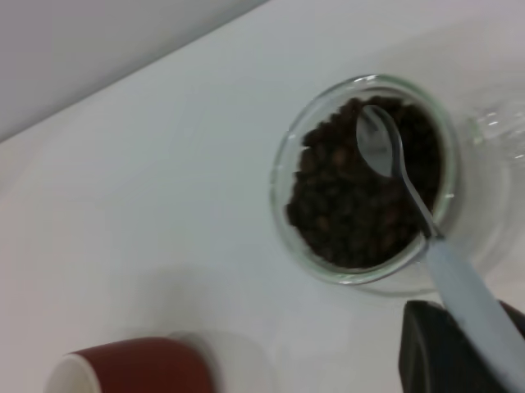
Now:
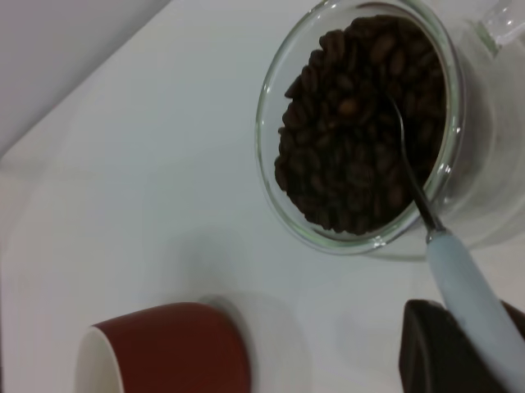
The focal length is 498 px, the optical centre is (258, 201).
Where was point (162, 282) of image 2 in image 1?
[128, 318]
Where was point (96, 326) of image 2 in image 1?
[76, 353]
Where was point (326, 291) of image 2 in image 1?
[302, 329]
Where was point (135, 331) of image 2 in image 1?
[114, 358]
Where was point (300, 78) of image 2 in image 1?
[313, 133]
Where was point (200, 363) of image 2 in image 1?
out of view
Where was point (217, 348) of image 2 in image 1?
[190, 381]
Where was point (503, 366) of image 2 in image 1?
on the gripper
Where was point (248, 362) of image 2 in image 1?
out of view
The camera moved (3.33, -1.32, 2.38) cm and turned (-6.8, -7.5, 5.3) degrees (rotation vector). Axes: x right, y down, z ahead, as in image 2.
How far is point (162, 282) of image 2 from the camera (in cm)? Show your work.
Same point in image 1: (128, 318)
Lens distortion: small
Corrected for the turn = (128, 318) rotated by (6.8, 7.5, -5.3) degrees = (206, 263)
Shift in x = 206 - 162 = 44 px
Pixels from centre = 206 - 258 = -52 px
Depth = (focal length × move right - pixels from centre × move ahead) / shift = (498 × 3.33 - (-52) × 2.38) / 44 = (1658.34 - (-123.76)) / 44 = 1782.1 / 44 = 40.5 cm
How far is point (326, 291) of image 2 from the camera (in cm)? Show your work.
Same point in image 1: (302, 329)
Lens distortion: small
Corrected for the turn = (302, 329) rotated by (6.8, 7.5, -5.3) degrees = (376, 262)
Shift in x = 376 - 326 = 50 px
Pixels from centre = 376 - 258 = 118 px
Depth = (focal length × move right - pixels from centre × move ahead) / shift = (498 × 3.33 - 118 × 2.38) / 50 = (1658.34 - 280.84) / 50 = 1377.5 / 50 = 27.6 cm
